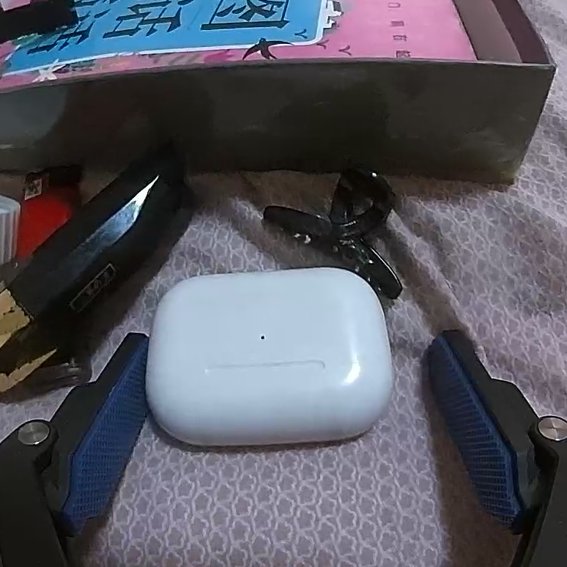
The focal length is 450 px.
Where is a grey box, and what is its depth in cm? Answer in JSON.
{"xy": [397, 116], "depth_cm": 11.4}
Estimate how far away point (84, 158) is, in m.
0.139
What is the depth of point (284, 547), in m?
0.074
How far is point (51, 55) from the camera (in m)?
0.185
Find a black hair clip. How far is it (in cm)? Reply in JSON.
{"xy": [360, 209], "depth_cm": 11.7}
